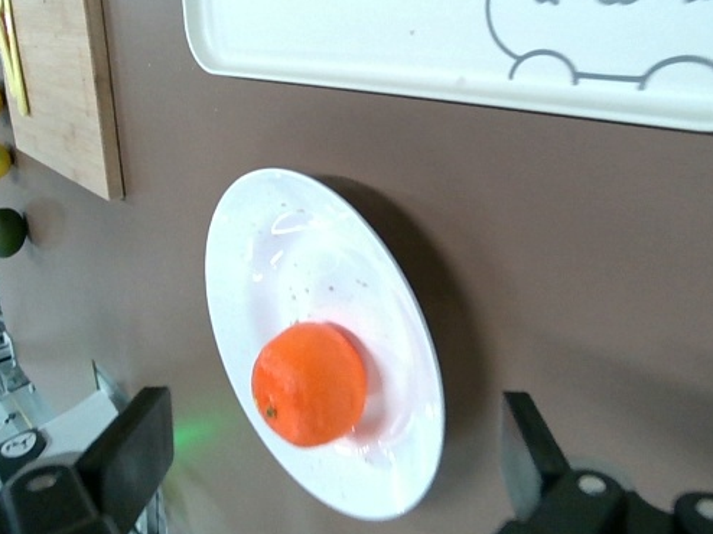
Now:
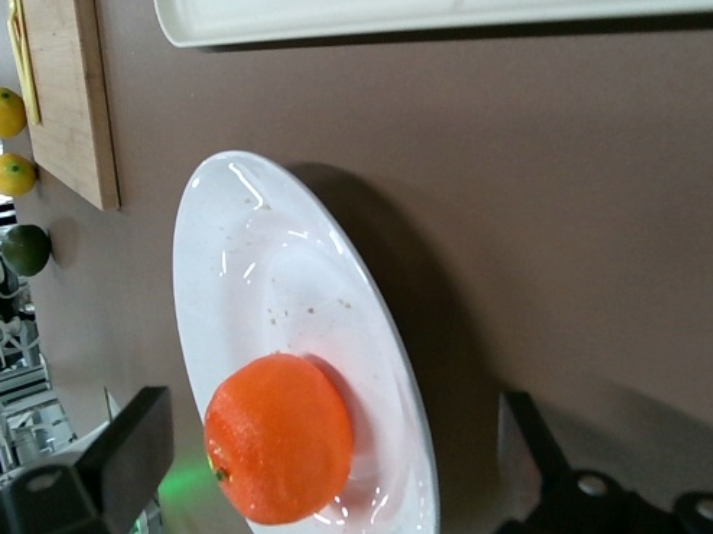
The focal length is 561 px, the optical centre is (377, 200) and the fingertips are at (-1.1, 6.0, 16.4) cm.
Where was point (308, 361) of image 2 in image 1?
[329, 326]
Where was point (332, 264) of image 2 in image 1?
[353, 253]
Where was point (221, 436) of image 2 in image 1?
[271, 384]
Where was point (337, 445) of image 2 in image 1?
[357, 387]
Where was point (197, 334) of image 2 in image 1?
[223, 310]
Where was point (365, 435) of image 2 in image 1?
[376, 380]
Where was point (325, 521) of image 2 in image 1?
[342, 446]
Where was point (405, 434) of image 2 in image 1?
[410, 377]
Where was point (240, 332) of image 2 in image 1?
[263, 307]
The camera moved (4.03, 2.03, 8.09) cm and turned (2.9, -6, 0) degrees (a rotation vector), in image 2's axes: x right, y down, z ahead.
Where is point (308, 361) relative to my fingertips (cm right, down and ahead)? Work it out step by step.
In image 1: (329, 326)
Lens distortion: small
Corrected for the turn = (329, 326) rotated by (-2.9, 6, 0) degrees = (388, 356)
Parallax in x = 388 − 308 = 80 px
Pixels from centre = 388 − 377 = 11 px
Depth = (focal length × move right − pixels from centre × move ahead) ÷ parallax = (561 × 4.03 − 11 × 8.09) ÷ 80 = (2260.83 − 88.99) ÷ 80 = 2171.84 ÷ 80 = 27.1 cm
Right of the camera = (x − centre x) × depth ÷ focal length = (308 − 377) × 27.1 ÷ 561 = -3.3 cm
Down from the camera = (y − centre y) × depth ÷ focal length = (361 − 200) × 27.1 ÷ 561 = 7.8 cm
Offset = (right, down, depth) − fingertips = (-3.3, 7.8, 27.1) − (-1.1, 6.0, 16.4) = (-2.2, 1.8, 10.7) cm
If I closed now, would that point be between the fingertips? no
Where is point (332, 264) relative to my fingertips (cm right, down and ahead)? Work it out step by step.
In image 1: (353, 253)
Lens distortion: small
Corrected for the turn = (353, 253) rotated by (-2.9, 6, 0) degrees = (412, 282)
Parallax in x = 412 − 332 = 80 px
Pixels from centre = 412 − 377 = 35 px
Depth = (focal length × move right − pixels from centre × move ahead) ÷ parallax = (561 × 4.03 − 35 × 8.09) ÷ 80 = (2260.83 − 283.15) ÷ 80 = 1977.68 ÷ 80 = 24.7 cm
Right of the camera = (x − centre x) × depth ÷ focal length = (332 − 377) × 24.7 ÷ 561 = -2.0 cm
Down from the camera = (y − centre y) × depth ÷ focal length = (264 − 200) × 24.7 ÷ 561 = 2.8 cm
Offset = (right, down, depth) − fingertips = (-2.0, 2.8, 24.7) − (-1.1, 6.0, 16.4) = (-0.9, -3.2, 8.3) cm
If I closed now, would that point be between the fingertips? no
